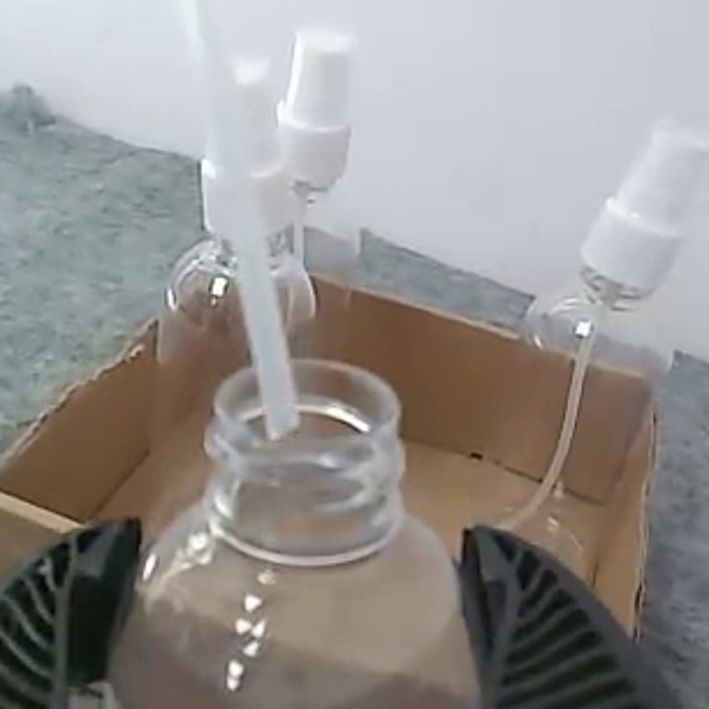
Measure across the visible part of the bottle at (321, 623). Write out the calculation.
Real size ≈ 3.8 cm
Edges: (123, 623), (462, 623)
Size in pixels = 462 − 123 = 339 px
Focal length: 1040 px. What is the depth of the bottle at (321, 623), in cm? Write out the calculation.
Depth = focal length × real size / size in pixels = 1040 × 3.8 / 339 = 11.7 cm
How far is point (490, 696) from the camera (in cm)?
9.7
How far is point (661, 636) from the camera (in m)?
0.312
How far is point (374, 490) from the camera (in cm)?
11.3
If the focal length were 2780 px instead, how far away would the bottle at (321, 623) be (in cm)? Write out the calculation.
Depth = focal length × real size / size in pixels = 2780 × 3.8 / 339 = 31.2 cm
